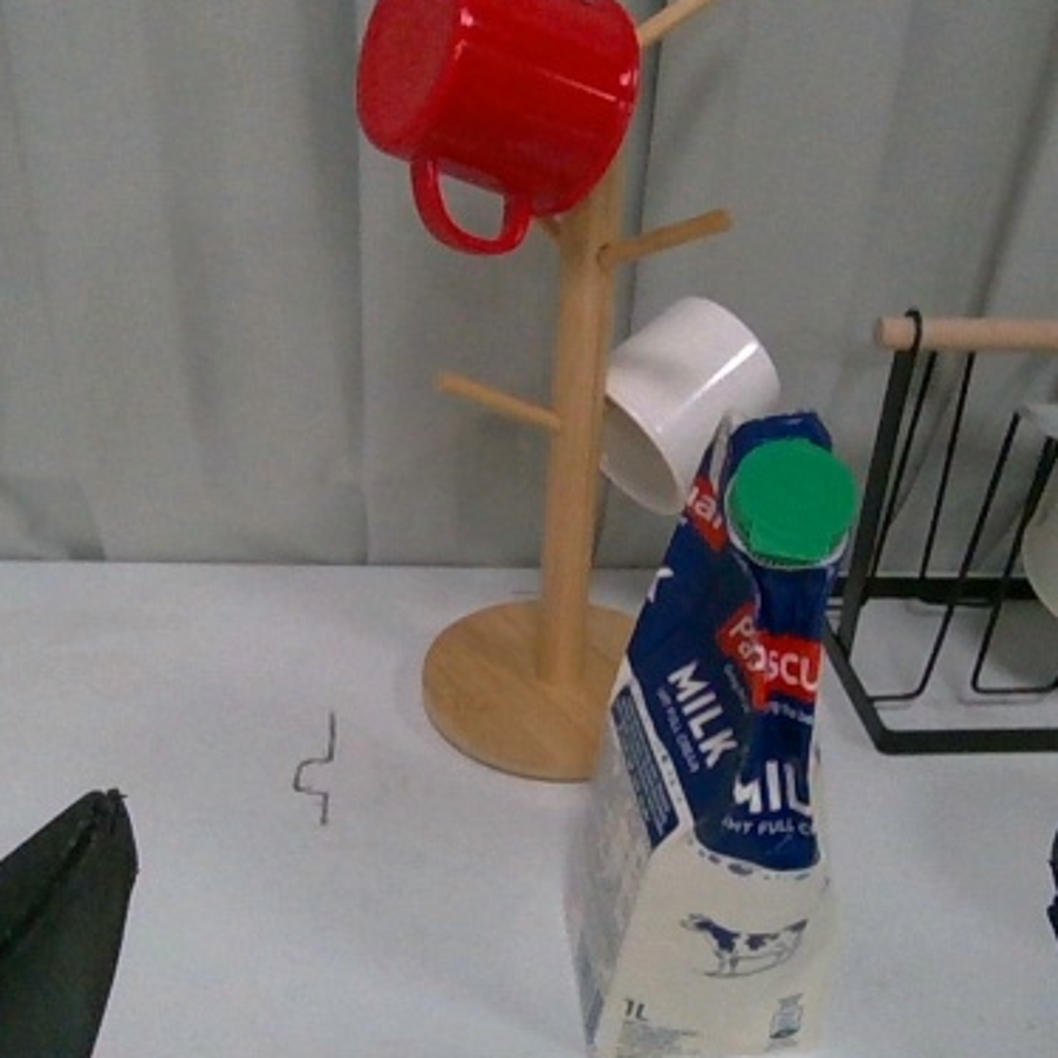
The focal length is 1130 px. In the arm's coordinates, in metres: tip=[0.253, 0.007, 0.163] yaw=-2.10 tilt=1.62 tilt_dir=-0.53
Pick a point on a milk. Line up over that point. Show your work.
Milk: at (719, 753)
Where the gripper would land: below the picture
Error right in the picture: about 0.066 m
Error up in the picture: about 0.176 m
Picture right, in the arm's axes = (cos(yaw), sin(yaw)) = (cos(-2.10), sin(-2.10)) = (-0.505, -0.863)
Picture up, in the arm's axes = (-sin(yaw), cos(yaw)) = (0.863, -0.505)
Move = error right * picture right + error up * picture up = 0.066 * (-0.505, -0.863) + 0.176 * (0.863, -0.505) = (0.119, -0.146) m
Target = tip + move = (0.253, 0.007) + (0.119, -0.146) = (0.372, -0.139) m
Length of the move = sqrt(0.119^2 + (-0.146)^2) = 0.188 m
Already lined up (within 0.02 m)? 0.188 >= 0.02, so no
